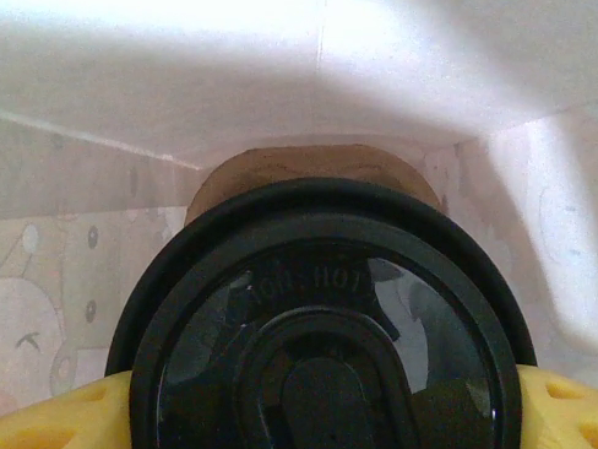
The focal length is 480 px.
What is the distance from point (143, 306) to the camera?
0.091 m

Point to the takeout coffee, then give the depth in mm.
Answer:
(324,347), 79 mm

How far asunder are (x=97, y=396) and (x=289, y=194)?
48mm

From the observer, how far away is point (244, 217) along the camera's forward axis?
3.50 inches

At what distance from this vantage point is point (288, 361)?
7.9 cm

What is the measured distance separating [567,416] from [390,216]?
43 millimetres

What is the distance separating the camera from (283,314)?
0.261ft

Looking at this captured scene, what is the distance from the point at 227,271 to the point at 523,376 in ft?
0.185

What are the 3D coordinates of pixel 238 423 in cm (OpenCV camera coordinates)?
(-1.0, 3.3, 8.1)

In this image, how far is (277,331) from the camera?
0.080 m

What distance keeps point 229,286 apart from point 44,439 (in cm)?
3.5

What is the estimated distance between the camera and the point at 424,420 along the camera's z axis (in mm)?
82

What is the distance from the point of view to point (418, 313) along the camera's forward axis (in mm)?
81

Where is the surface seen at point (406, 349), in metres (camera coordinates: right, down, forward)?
(0.018, 0.021, 0.082)

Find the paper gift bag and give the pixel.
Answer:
(324, 53)

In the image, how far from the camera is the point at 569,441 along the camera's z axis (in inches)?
2.60
